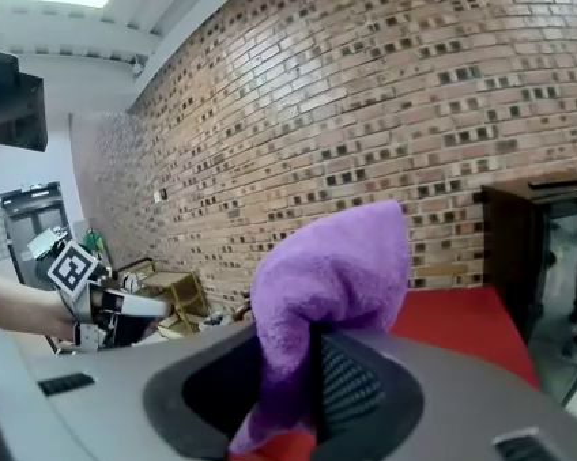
Which is nearer to the camera, would you say: the spot at x=343, y=297 or the spot at x=183, y=227?
The spot at x=343, y=297
Could you estimate how far the spot at x=342, y=284 is from the camera? No need to be exact.
10 centimetres
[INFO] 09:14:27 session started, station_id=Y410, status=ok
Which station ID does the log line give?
Y410
At what distance from the camera does the purple cloth at x=330, y=293 appear? No need to be exact.
9 centimetres
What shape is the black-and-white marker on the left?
It is square.
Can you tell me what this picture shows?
A gripper's dark jaws hold a fuzzy purple cloth in a room with a brick wall, while an arm with a marker-tagged device reaches in from the left.
Taking depth into account, what's the distance between the spot at x=343, y=297 and the spot at x=174, y=71? No need to be exact.
189 centimetres
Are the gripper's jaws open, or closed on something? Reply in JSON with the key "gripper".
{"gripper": "closed"}
